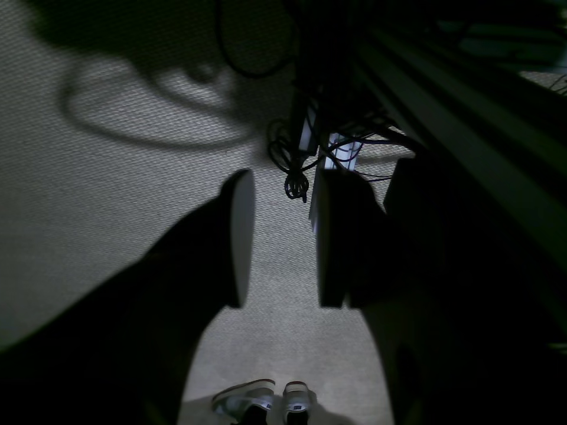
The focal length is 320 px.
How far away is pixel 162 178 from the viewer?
0.574 metres

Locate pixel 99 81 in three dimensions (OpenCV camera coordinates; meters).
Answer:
(-0.269, -0.192, 0.480)

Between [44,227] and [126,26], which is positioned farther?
[44,227]

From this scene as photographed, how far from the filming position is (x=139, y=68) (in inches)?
18.48

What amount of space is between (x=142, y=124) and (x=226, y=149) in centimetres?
13.4

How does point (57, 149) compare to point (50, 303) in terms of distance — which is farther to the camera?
point (50, 303)

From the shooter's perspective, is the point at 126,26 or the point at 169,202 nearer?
the point at 126,26

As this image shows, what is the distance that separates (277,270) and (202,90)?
0.393 metres

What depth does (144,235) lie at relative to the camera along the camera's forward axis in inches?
25.54

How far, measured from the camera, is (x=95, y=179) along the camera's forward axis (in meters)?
0.574

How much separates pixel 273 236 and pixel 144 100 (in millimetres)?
326

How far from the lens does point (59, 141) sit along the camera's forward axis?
0.535m

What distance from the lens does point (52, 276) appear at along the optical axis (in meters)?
0.718

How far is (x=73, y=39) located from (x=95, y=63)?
3.7 centimetres

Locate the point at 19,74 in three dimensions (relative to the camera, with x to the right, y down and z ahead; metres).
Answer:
(-0.381, -0.200, 0.474)

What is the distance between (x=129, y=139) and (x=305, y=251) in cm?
38.5

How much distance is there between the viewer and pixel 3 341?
0.866 metres

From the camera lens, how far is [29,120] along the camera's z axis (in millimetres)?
514

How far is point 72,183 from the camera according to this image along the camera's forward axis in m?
0.581

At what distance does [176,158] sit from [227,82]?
0.513 ft

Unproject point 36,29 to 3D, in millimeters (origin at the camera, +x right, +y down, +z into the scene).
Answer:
(-333, -247, 441)
